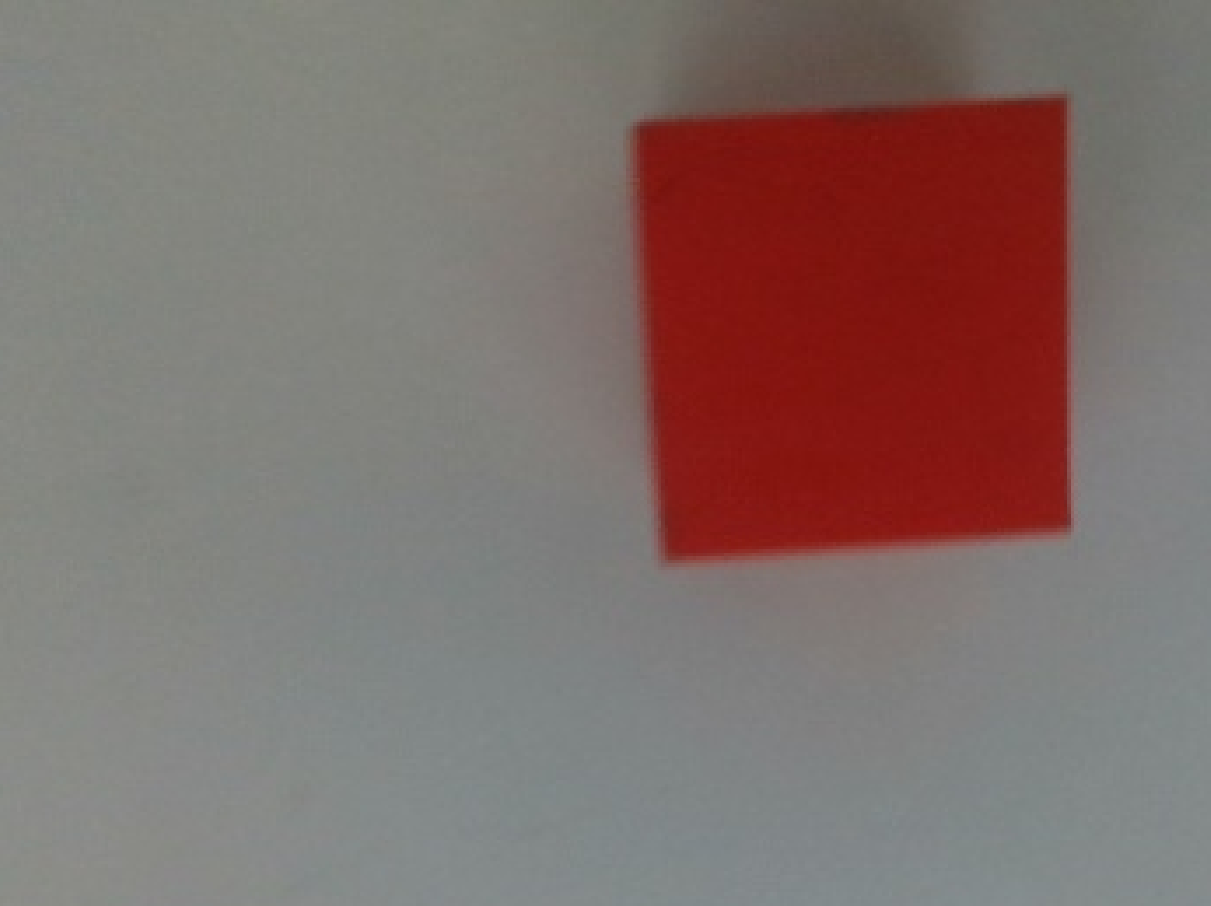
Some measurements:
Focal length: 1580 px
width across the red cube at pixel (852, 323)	0.049 metres
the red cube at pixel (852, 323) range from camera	0.179 metres
